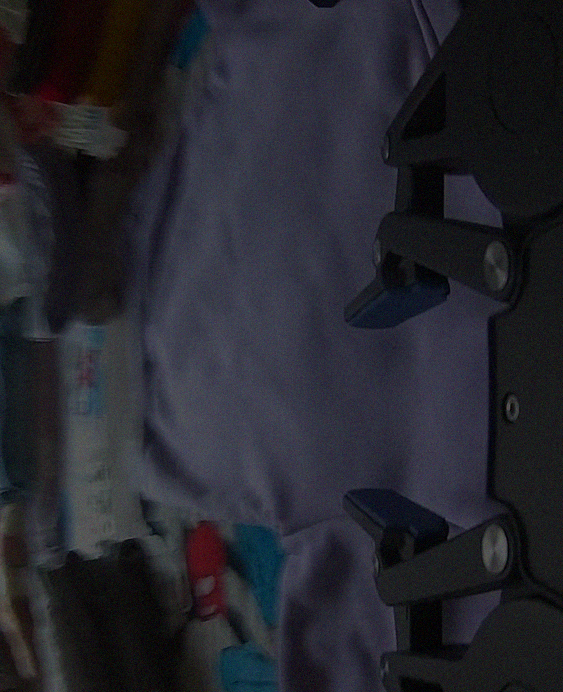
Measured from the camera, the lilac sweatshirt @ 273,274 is 26 centimetres away.
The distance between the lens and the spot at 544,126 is 5 centimetres.
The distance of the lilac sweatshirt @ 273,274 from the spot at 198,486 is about 17 centimetres.
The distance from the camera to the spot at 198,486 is 34 centimetres.
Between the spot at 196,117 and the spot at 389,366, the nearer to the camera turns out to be the spot at 389,366.
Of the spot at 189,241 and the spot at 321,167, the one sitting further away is the spot at 189,241.
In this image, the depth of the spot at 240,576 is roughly 29 centimetres.
